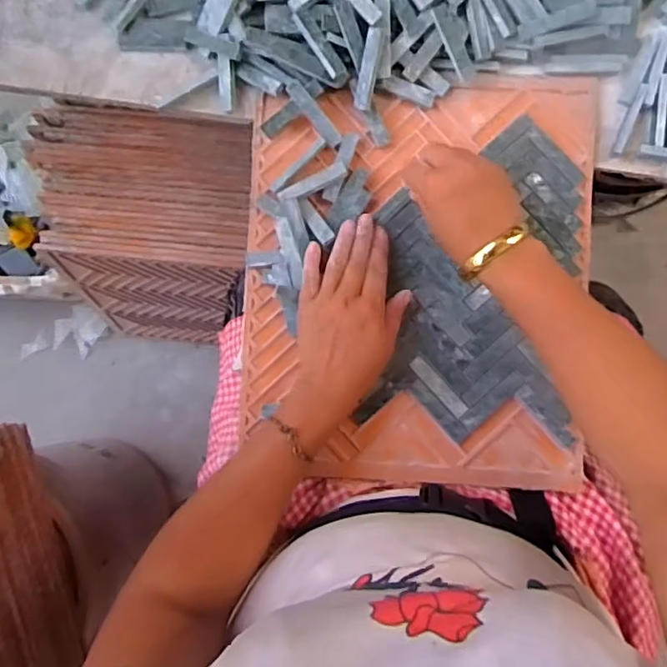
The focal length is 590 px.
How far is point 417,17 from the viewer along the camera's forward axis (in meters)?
0.49

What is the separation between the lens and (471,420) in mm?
503

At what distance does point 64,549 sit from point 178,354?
417mm

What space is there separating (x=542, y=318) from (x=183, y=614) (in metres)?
0.31

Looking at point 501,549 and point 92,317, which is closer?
point 501,549

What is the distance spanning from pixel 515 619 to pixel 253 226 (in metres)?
0.37

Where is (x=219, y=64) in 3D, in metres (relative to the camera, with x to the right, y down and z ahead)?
(-0.100, -0.235, 0.518)

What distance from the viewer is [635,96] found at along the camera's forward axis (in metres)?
0.50

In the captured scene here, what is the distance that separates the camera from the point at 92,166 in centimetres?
69.2

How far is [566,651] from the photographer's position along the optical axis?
26.7cm

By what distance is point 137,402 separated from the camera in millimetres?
970

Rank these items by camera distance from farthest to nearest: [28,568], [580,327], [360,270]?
[28,568], [360,270], [580,327]

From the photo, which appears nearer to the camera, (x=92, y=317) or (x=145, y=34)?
(x=145, y=34)

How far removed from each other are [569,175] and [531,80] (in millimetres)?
89

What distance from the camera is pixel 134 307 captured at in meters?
0.86

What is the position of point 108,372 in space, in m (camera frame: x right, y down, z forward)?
(-0.363, 0.063, 0.958)

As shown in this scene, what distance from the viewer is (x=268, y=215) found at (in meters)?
0.52

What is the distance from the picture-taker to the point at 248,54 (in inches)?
20.19

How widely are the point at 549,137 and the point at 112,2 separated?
1.317 feet

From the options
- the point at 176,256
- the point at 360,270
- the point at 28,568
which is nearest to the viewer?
the point at 360,270

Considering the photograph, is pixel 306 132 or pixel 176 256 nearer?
pixel 306 132

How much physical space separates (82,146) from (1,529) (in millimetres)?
424

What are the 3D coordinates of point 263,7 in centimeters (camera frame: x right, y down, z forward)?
(-6.1, -28.3, 51.5)
